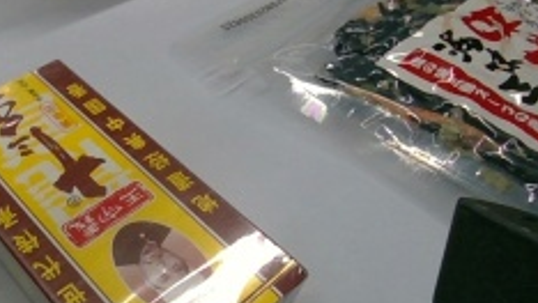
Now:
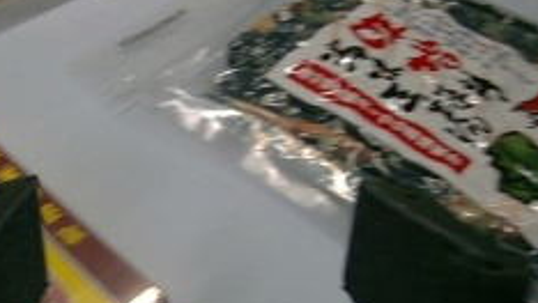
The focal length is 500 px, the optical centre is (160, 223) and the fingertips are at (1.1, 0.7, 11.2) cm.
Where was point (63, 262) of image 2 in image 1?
[198, 229]
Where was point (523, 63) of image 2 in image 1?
out of view
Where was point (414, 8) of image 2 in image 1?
[526, 3]
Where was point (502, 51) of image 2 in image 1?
out of view
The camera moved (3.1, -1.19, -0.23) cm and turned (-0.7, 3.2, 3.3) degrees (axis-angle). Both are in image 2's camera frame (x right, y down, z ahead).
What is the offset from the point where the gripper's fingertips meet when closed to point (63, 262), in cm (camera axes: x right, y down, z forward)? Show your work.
In image 1: (198, 229)
Lens distortion: small
Without the rotation = (198, 229) rotated by (0.7, -3.2, -3.3) degrees = (170, 221)
Shift in x = 170 - 63 = 107 px
Pixels from centre = 170 - 160 = 10 px
Depth = (focal length · move right - pixels from centre · move ahead) / shift = (500 · 3.1 - 10 · (-0.23)) / 107 = (1550 - (-2.3)) / 107 = 1552.3 / 107 = 14.5 cm
Right of the camera = (x - centre x) · depth / focal length = (63 - 160) · 14.5 / 500 = -2.8 cm
Down from the camera = (y - centre y) · depth / focal length = (262 - 223) · 14.5 / 500 = 1.1 cm
From the fingertips = (right, down, depth) - fingertips = (-2.8, 1.1, 14.5) - (1.1, 0.7, 11.2) = (-3.9, 0.4, 3.3) cm
Is that point where the fingertips would close? no
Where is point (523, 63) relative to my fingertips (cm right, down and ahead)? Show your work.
In image 1: out of view, so can't triangulate
Depth ≈ 22.5 cm
Right of the camera ≈ 16.5 cm
Down from the camera ≈ -7.4 cm
From the fingertips = (right, down, depth) - fingertips = (16.5, -7.4, 22.5) - (1.1, 0.7, 11.2) = (15.4, -8.1, 11.3) cm
Is that point where the fingertips would close? no
